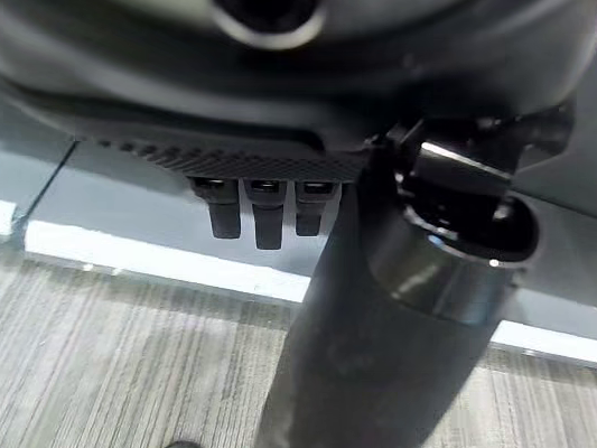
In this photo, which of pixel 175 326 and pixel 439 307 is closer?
pixel 439 307

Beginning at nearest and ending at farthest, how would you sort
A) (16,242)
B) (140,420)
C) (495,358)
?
(16,242), (140,420), (495,358)

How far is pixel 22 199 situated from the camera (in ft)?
1.150

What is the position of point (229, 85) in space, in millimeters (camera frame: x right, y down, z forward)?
(-10, -21, 53)

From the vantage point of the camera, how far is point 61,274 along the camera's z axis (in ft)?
1.569

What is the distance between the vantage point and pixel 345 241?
0.066 m

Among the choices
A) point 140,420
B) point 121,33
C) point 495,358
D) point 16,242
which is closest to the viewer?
point 121,33

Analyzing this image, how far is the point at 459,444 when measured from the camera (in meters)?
0.528

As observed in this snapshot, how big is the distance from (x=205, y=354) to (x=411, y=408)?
1.535 ft

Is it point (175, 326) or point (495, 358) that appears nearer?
point (175, 326)

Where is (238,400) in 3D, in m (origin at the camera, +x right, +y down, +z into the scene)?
(-0.085, 0.249, 0.465)

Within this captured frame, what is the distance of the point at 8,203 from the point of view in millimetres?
346

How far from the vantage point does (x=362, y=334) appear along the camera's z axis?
0.063m

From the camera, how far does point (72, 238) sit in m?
0.356

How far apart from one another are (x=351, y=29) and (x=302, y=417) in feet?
0.261

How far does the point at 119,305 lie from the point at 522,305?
57.3 cm

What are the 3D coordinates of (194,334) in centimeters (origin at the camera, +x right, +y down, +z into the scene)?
(-15.2, 16.2, 48.7)

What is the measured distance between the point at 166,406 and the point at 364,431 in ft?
1.523

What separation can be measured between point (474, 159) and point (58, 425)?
0.548m

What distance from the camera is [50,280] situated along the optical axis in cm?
47.2

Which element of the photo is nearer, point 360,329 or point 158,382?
point 360,329

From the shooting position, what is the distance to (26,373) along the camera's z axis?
422 mm
